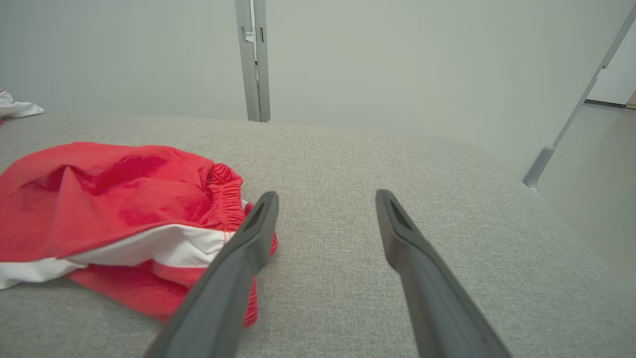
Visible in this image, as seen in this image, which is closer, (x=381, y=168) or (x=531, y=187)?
(x=381, y=168)

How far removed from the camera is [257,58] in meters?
0.700

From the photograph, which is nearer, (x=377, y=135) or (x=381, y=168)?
(x=381, y=168)

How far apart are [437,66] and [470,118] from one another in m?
0.205

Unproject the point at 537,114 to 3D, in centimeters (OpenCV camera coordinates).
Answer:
(68.2, -20.0, 74.0)

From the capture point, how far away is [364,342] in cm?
16.9

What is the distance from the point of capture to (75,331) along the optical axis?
6.23 inches

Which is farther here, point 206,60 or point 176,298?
point 206,60

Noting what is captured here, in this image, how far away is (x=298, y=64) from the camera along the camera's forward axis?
705 mm

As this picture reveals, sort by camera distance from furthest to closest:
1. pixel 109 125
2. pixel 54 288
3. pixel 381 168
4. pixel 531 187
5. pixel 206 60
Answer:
pixel 531 187
pixel 206 60
pixel 109 125
pixel 381 168
pixel 54 288

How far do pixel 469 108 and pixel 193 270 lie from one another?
0.854 metres

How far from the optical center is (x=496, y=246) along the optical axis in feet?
0.802

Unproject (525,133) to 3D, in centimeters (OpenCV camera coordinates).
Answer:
(67.2, -14.7, 77.6)

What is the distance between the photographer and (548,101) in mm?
716

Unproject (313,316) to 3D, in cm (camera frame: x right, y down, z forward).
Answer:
(-0.3, 10.1, 17.8)

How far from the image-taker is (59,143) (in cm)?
33.8

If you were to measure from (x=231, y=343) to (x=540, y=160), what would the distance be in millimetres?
1091

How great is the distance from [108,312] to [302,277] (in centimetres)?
14.2

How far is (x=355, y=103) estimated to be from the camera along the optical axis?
0.759 metres

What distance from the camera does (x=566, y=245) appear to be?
25.8 centimetres

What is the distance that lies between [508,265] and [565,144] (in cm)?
91.1

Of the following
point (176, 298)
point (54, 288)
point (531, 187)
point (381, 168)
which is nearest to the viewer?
point (176, 298)

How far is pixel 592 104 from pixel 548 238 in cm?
93.3
